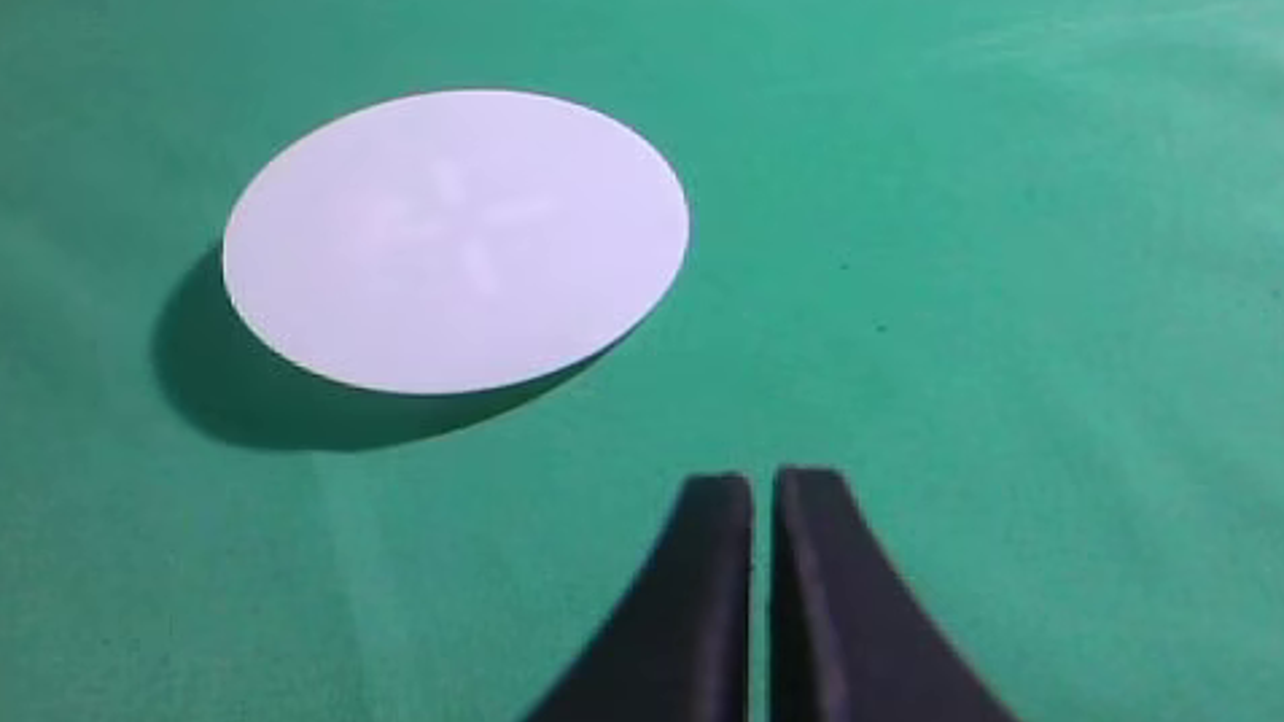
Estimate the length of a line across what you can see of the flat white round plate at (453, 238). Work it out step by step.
True size ≈ 11.7 cm
Edge pixels: (222, 259), (686, 225)
Size in the image = √((686 − 222)² + (259 − 225)²) = 465 px
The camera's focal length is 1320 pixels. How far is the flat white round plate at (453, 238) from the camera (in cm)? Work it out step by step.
Distance from the camera = focal length × true size / size in the image = 1320 × 11.7 / 465 = 33.2 cm
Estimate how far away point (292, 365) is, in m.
0.32
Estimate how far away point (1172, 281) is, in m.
0.31
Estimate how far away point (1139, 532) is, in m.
0.26
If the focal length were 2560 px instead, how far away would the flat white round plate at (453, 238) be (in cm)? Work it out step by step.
Distance from the camera = focal length × true size / size in the image = 2560 × 11.7 / 465 = 64.4 cm
